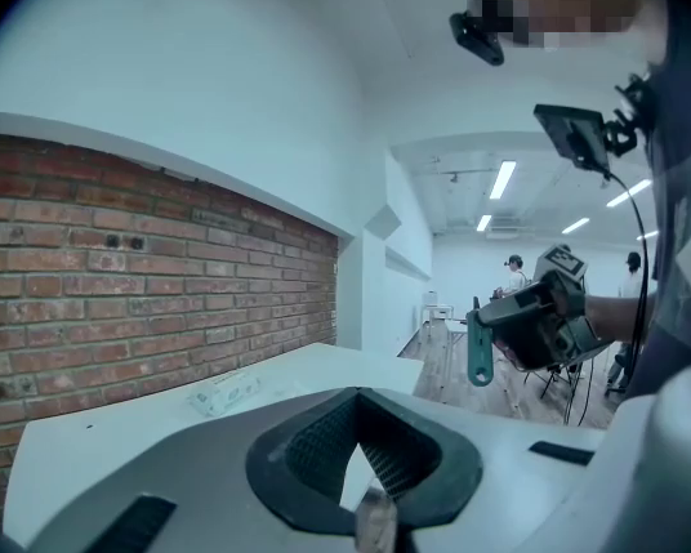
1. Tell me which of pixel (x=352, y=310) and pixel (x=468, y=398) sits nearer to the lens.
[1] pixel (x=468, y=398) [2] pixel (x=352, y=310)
[2] pixel (x=352, y=310)
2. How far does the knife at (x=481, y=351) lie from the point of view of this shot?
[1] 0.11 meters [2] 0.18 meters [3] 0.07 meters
[2] 0.18 meters
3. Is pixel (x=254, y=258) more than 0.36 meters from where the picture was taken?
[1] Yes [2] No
[1] Yes
